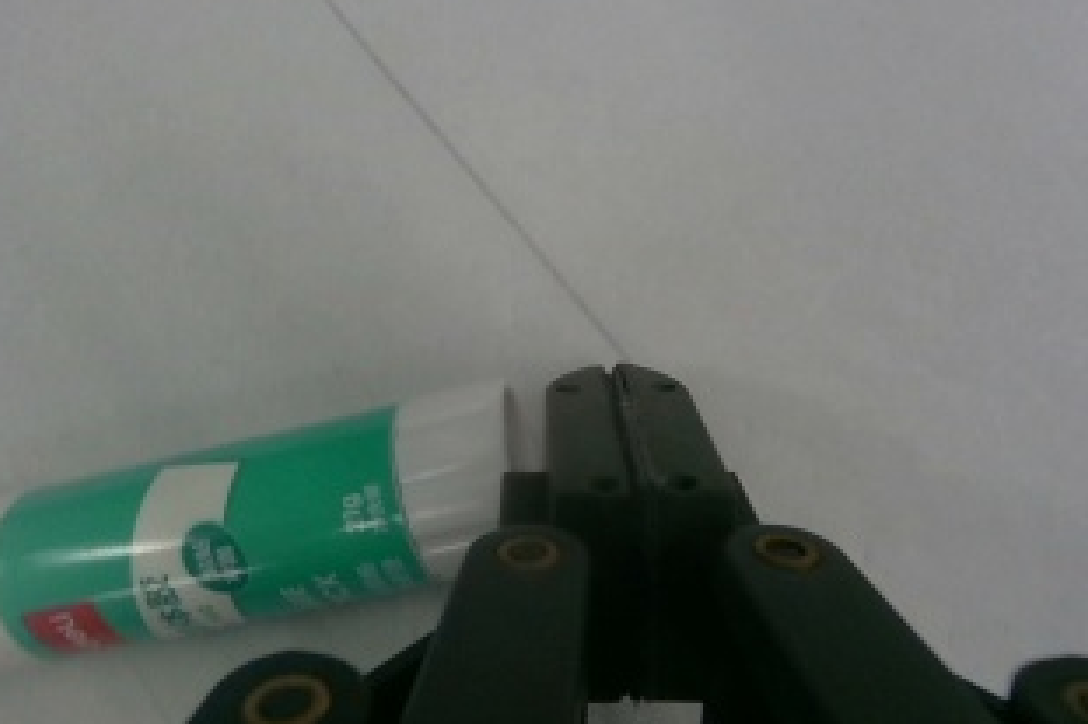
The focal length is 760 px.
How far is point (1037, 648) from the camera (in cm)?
10.4
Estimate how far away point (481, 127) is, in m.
0.125
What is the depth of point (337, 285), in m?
0.125
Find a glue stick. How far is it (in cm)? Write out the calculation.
Position in the image: (323, 515)
Opposite edges: (154, 466), (194, 632)
Apparent size = sqrt((194 - 154)**2 + (632 - 466)**2) = 171 px
Actual size ~ 2.5 cm
Depth = focal length * actual size / apparent size = 760 * 2.5 / 171 = 11.1 cm
